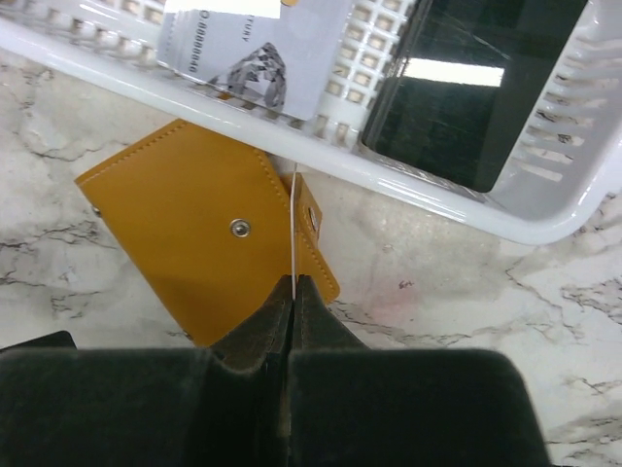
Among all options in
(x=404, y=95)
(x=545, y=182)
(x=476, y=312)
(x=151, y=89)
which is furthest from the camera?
(x=476, y=312)

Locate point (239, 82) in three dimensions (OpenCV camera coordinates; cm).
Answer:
(-2.8, -5.9, 14.6)

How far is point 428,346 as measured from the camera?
204mm

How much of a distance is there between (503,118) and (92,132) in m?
0.17

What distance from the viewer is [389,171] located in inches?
5.21

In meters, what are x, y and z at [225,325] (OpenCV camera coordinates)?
(-0.042, 0.043, 0.183)

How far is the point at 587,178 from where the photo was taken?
15.8 centimetres

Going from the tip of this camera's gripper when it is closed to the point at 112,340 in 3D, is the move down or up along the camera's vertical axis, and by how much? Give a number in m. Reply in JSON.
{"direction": "down", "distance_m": 0.037}

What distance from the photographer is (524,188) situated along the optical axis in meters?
0.17

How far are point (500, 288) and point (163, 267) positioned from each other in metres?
0.16

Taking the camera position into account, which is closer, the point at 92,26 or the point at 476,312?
the point at 92,26

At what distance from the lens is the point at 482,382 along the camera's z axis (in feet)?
0.10

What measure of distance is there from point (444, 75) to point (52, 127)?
0.17 metres

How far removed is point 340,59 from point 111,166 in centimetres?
10.5

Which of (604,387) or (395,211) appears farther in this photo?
(604,387)

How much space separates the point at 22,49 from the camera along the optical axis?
0.392 feet

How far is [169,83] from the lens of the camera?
127 millimetres

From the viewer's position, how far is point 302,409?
1.21 inches

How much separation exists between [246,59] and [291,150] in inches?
1.71

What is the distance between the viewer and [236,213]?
0.16 meters

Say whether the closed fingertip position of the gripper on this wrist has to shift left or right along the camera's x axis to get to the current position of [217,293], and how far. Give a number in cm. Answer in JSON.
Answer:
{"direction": "left", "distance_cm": 3.9}

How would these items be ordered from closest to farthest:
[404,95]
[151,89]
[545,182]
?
[151,89] → [404,95] → [545,182]

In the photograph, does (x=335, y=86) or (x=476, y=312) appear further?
(x=476, y=312)

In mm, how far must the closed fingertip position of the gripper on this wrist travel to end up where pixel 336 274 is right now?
45

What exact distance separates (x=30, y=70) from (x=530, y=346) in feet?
0.90

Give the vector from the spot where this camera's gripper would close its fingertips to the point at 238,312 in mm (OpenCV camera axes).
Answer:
(-29, 17, 31)

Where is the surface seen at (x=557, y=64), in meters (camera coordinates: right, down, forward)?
(0.102, -0.071, 0.157)
